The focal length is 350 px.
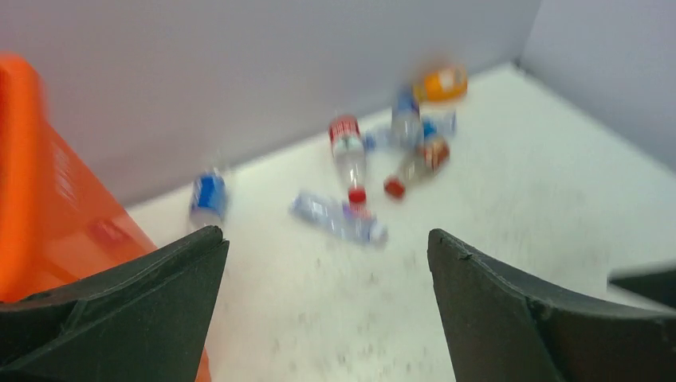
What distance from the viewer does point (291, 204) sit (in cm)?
65.9

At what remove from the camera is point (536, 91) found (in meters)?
0.796

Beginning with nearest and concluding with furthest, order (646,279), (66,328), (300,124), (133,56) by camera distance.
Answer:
(66,328) → (646,279) → (133,56) → (300,124)

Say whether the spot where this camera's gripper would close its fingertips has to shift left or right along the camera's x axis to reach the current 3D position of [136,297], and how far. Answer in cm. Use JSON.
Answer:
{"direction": "left", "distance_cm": 4.4}

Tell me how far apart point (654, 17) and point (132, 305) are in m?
0.872

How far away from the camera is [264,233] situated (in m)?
0.624

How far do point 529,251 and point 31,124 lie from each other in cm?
64.0

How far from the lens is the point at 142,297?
0.087 m

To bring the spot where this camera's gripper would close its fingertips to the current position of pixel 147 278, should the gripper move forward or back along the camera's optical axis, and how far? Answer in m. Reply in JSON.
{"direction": "back", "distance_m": 0.060}

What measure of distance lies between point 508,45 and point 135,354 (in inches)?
38.10

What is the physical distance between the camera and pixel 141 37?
492 millimetres

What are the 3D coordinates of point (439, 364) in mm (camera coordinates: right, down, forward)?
(142, 232, 468)

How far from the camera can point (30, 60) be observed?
1.498ft

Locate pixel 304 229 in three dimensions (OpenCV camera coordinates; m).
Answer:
(-0.057, 0.062, 0.623)

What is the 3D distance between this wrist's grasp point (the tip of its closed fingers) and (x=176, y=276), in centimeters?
6.3

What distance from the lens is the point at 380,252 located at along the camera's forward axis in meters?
0.581

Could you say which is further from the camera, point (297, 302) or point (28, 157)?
point (297, 302)

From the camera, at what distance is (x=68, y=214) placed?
0.271 m

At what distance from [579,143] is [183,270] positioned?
2.627 ft

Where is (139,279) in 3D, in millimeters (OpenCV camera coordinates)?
(-50, 22, 87)

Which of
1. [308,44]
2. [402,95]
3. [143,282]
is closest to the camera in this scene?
[143,282]

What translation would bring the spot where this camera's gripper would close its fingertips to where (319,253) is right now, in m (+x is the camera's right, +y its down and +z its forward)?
(-0.024, 0.082, 0.440)

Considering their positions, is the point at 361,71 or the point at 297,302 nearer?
the point at 297,302

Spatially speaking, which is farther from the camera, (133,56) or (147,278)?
(133,56)

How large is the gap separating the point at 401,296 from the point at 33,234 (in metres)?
0.453

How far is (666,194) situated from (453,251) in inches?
28.52

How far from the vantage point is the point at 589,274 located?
0.525 metres
